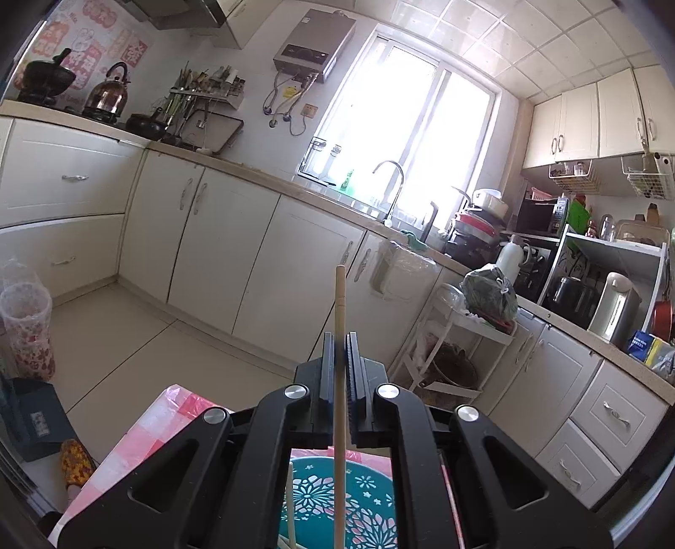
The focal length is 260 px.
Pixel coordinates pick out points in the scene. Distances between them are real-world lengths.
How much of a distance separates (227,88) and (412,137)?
1.217 meters

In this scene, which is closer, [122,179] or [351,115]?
[122,179]

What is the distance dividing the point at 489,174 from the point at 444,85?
0.744 m

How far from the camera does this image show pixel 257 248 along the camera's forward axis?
100.3cm

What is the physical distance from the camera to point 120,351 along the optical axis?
0.708 meters

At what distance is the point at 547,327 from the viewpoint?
722 millimetres

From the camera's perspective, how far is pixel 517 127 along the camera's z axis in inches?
52.85

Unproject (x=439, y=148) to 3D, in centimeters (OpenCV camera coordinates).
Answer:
(70.1, -84.8, 149.2)

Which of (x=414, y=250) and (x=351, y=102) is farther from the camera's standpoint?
(x=351, y=102)

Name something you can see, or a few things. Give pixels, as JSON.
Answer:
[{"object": "blue basket", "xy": [371, 498]}]

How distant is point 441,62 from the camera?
1.358 m

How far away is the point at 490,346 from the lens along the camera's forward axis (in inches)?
38.70

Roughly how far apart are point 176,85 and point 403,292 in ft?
6.100

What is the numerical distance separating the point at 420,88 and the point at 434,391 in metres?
1.853

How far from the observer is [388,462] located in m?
0.328

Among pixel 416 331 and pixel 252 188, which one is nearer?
pixel 252 188

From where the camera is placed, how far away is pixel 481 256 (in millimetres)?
1304

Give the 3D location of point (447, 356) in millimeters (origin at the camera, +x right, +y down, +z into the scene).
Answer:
(485, 352, 1004)
